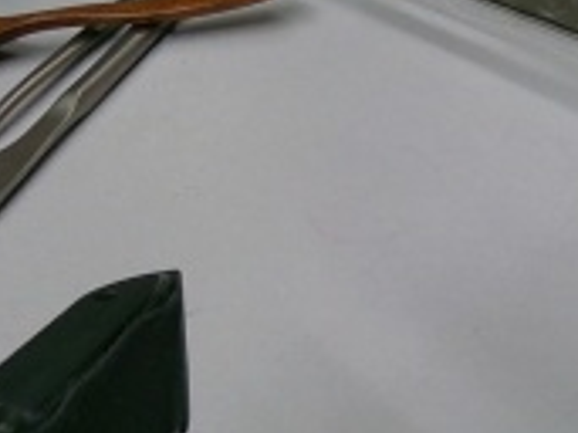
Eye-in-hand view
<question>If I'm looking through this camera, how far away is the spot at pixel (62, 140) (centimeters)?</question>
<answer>Close to 26.1 centimeters.</answer>
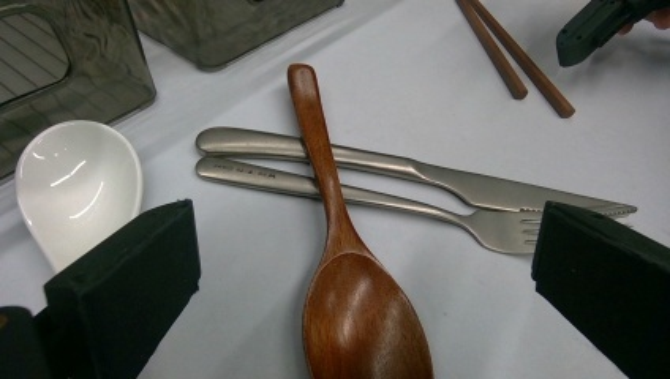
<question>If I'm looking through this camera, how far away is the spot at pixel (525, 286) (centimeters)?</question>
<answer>Close to 14.7 centimeters.</answer>
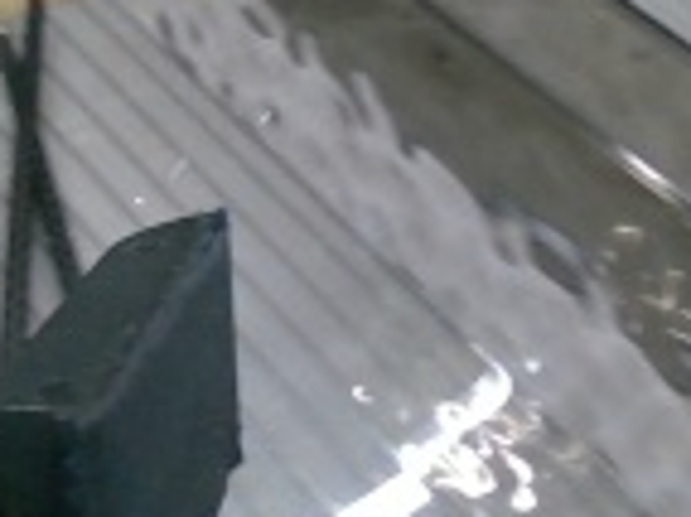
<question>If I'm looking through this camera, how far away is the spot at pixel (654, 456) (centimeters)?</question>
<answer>Close to 19.9 centimeters.</answer>
